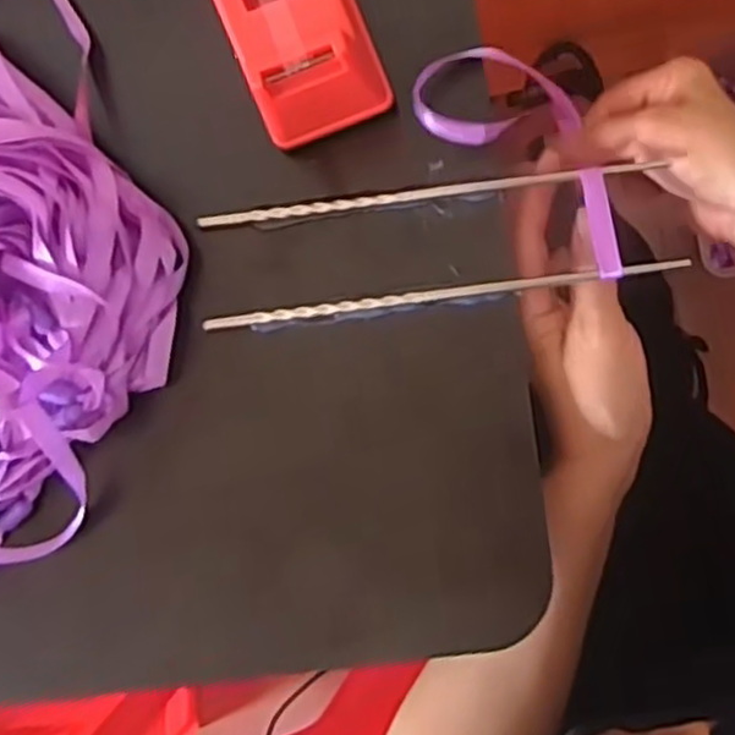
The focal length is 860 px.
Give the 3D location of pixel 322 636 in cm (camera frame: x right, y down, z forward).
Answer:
(-1.6, 10.8, 38.5)

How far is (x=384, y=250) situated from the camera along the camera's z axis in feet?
1.30

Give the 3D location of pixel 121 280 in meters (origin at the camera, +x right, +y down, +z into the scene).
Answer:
(-0.107, -0.041, 0.394)

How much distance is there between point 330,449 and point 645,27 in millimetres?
774

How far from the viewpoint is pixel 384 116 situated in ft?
1.36

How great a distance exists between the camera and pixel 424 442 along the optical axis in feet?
1.28

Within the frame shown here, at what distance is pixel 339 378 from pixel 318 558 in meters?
0.08

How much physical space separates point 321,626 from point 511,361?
13.6 centimetres

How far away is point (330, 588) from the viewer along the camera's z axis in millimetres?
387

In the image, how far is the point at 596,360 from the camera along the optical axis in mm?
385

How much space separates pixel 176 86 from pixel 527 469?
26.2cm

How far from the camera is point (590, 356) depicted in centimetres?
38.5

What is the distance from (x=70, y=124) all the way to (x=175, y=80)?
2.48 inches

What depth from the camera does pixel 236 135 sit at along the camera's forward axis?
0.43 meters

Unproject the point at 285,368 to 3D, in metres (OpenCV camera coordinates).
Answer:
(-0.036, -0.002, 0.407)

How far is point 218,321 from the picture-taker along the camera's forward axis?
41.4 cm

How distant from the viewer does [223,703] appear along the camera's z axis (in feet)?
4.07

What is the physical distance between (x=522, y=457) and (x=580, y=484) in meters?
0.04
